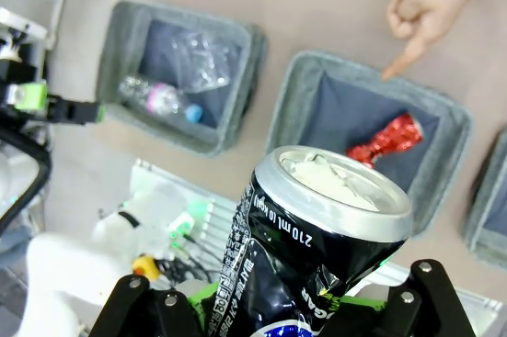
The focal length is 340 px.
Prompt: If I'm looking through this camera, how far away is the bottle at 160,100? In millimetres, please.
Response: Depth: 579 mm.

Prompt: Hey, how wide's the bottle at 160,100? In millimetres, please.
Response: About 60 mm.

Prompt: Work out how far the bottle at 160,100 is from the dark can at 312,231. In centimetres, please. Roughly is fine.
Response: Looks like 55 cm.

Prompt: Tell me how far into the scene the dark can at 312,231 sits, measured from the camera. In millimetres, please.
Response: Maybe 87 mm.

